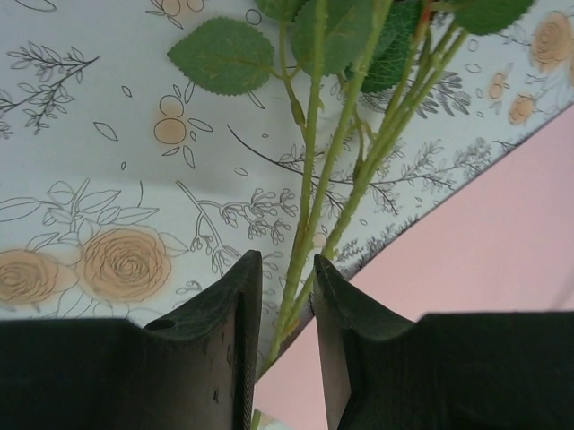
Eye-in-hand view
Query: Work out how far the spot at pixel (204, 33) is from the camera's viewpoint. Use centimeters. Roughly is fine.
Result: 14 cm
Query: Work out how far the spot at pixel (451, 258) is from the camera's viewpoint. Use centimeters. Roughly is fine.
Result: 23 cm
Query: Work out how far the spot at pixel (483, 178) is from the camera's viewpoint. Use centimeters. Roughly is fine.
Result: 22 cm
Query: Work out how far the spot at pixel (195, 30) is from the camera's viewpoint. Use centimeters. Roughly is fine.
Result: 14 cm
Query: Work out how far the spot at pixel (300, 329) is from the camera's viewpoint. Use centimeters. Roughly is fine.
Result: 21 cm
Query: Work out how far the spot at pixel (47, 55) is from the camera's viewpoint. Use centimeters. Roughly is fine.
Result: 12 cm
